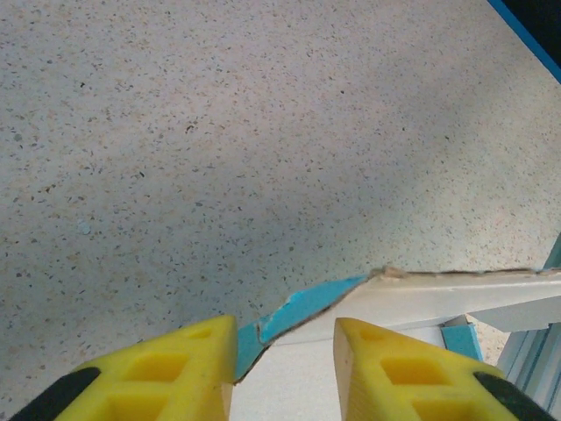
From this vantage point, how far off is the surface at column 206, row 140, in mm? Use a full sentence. The camera is separated from the surface at column 206, row 140 by 260 mm.
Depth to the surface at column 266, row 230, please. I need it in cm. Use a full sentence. In this image, the depth of the surface at column 266, row 230 is roughly 25.3 cm.
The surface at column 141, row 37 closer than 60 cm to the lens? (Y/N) Y
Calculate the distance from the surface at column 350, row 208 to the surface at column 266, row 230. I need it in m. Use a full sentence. The 3D distance between the surface at column 350, row 208 and the surface at column 266, row 230 comes to 0.079 m.
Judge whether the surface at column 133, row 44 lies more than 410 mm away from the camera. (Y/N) N
